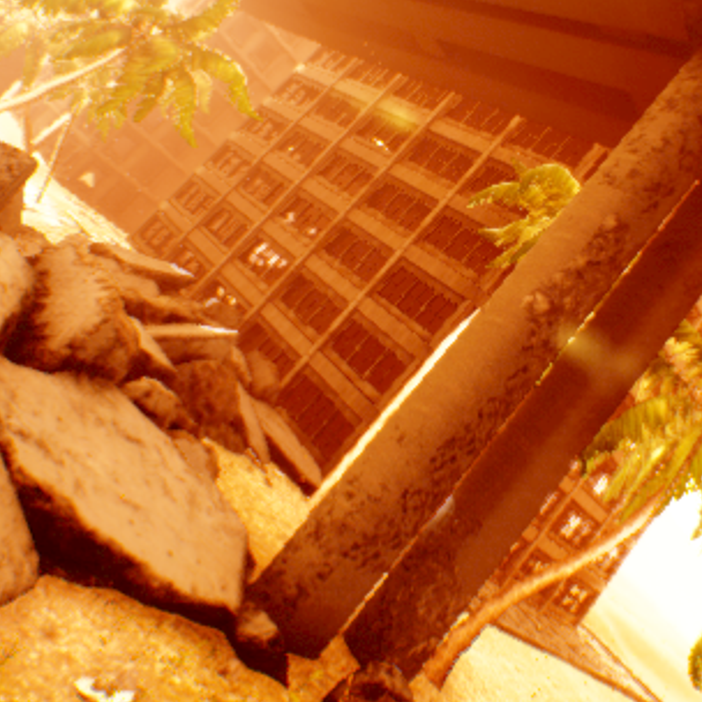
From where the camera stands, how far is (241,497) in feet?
58.7

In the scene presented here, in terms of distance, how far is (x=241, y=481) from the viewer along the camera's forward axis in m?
19.0

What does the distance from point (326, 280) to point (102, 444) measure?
75.4 feet

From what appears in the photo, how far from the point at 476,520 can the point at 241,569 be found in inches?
181

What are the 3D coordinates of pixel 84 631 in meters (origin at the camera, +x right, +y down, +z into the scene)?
(-2.81, 2.96, 9.54)

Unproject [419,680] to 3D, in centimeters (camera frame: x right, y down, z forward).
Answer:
(162, 665, 1686)

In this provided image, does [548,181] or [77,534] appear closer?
[77,534]

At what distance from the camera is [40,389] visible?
11.6 m

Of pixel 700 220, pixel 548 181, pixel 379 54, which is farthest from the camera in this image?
pixel 379 54

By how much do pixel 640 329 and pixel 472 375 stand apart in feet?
14.4

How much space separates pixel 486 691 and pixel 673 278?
470 inches

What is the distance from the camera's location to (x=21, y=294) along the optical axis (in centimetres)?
1205

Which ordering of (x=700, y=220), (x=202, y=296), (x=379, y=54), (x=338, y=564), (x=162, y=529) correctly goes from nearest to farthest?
1. (x=162, y=529)
2. (x=338, y=564)
3. (x=700, y=220)
4. (x=379, y=54)
5. (x=202, y=296)

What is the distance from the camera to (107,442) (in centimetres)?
1213

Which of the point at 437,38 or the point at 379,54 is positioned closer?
the point at 437,38

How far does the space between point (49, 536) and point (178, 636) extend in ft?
6.96

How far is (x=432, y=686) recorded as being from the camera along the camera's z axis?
17.1 meters

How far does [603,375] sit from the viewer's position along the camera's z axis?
1481 cm

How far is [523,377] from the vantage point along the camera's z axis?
13.4m

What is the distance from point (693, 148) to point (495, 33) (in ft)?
40.5

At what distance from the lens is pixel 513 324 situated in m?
12.9

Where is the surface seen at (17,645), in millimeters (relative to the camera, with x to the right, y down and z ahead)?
(-3190, 2794, 8741)
